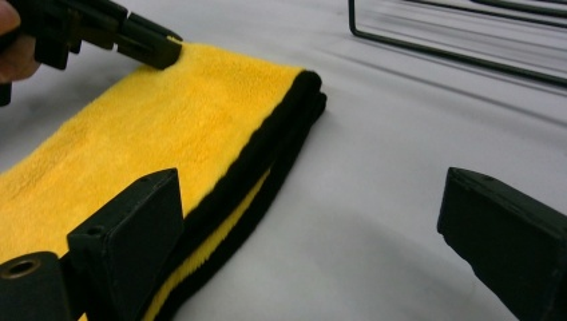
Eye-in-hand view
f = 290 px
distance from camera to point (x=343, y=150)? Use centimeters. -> 16.0cm
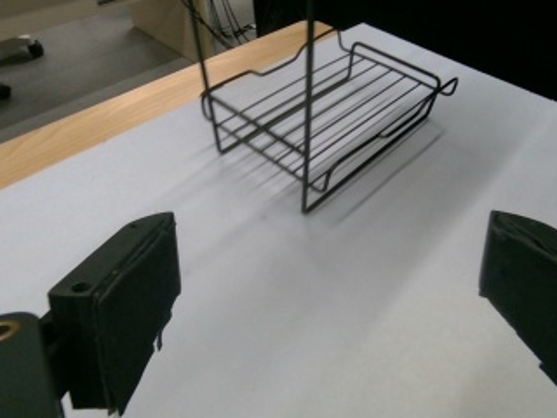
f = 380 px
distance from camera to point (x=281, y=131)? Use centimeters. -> 37.8cm
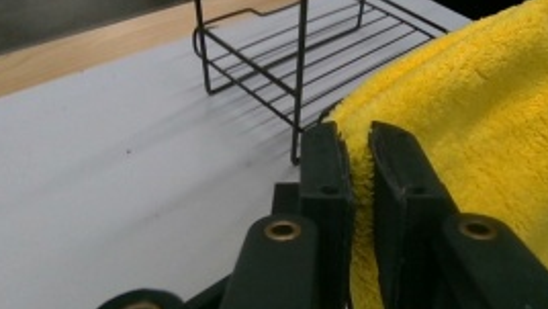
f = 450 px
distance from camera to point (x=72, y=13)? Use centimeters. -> 169.2cm
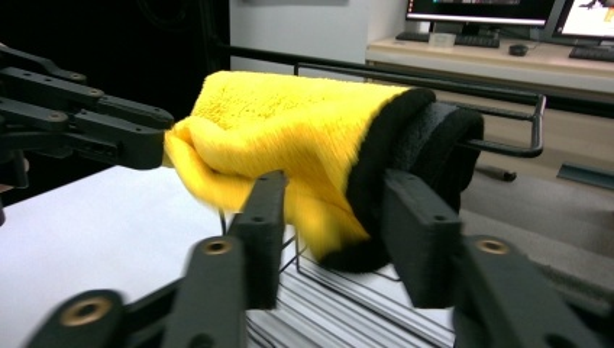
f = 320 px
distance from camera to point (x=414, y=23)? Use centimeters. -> 172.0cm
